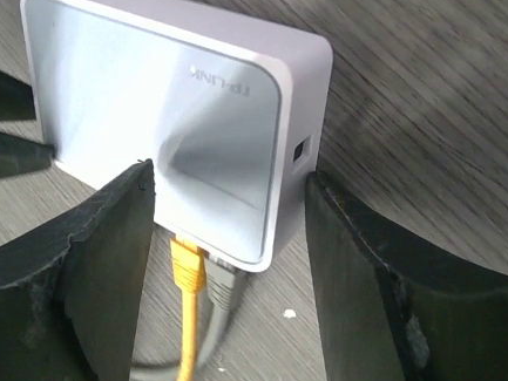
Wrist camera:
from the fingertips, is the yellow plug located at (x=188, y=257) under 10 cm away
a) Yes
b) No
a
